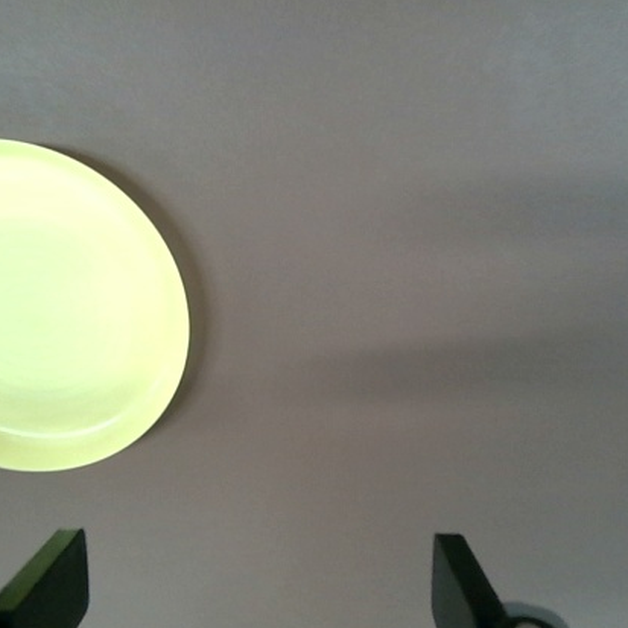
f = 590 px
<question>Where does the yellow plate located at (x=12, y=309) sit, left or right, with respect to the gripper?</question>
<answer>left</answer>
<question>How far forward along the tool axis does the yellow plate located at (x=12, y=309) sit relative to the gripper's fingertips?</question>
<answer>about 169 millimeters</answer>
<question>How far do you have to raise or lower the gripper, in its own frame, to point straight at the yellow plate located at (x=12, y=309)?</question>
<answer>up: 54 millimeters</answer>
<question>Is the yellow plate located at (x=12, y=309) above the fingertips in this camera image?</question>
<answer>yes</answer>
